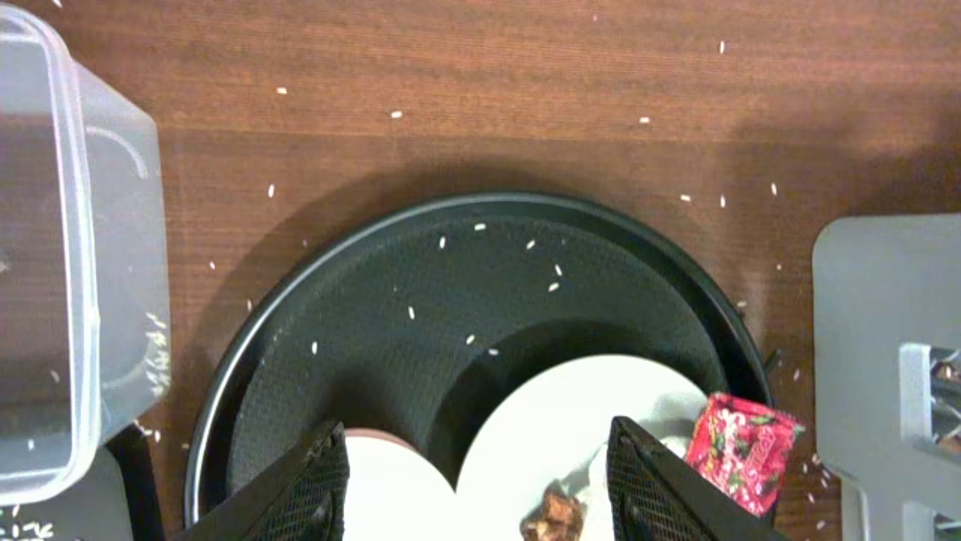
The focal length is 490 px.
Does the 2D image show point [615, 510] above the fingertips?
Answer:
no
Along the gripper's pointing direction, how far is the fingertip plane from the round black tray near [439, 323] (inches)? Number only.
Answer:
7.3
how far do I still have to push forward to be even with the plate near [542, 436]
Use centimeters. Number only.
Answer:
16.1
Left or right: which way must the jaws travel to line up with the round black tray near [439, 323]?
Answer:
left
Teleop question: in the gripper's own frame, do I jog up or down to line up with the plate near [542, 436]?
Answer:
down
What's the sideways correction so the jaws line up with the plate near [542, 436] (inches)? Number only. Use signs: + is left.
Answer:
-1.5
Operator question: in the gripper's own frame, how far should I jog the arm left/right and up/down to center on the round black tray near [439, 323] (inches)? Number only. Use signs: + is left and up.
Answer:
(1.0, -3.5)
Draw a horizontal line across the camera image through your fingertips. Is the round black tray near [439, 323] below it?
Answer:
no
